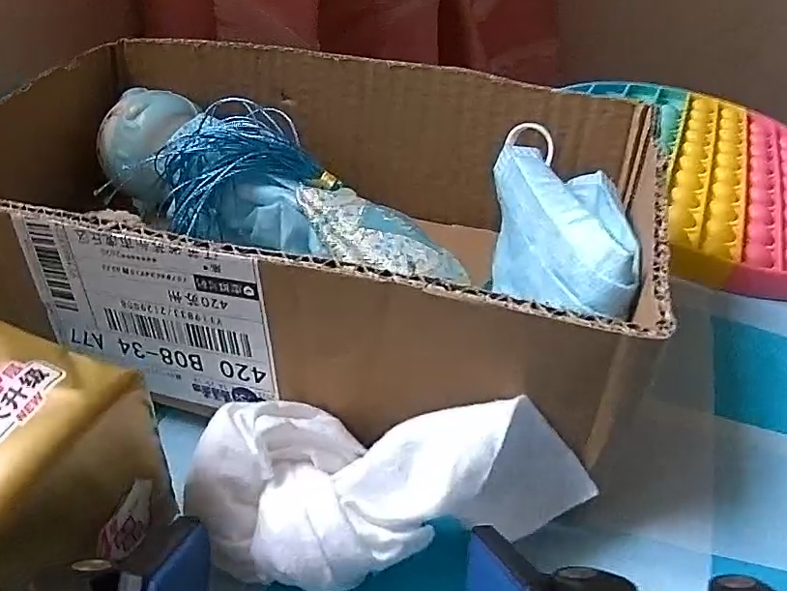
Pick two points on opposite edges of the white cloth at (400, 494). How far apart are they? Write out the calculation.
Real span ~ 10.0 cm
Endpoints: (185, 499), (595, 491)
Span in pixels = sqrt((595 - 185)**2 + (499 - 491)**2) = 410 px
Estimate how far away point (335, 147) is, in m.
0.28
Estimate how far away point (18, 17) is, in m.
0.42
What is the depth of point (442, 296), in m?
0.15
